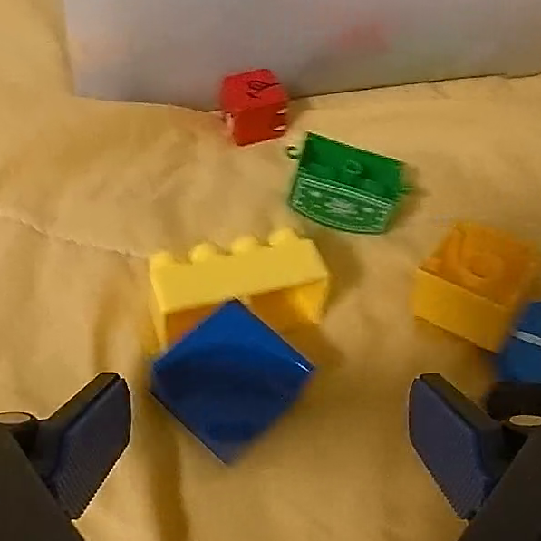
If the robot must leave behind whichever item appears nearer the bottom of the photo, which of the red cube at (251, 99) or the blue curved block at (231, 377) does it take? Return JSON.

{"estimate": "the red cube"}

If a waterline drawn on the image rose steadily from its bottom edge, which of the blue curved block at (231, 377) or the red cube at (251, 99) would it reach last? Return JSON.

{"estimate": "the red cube"}

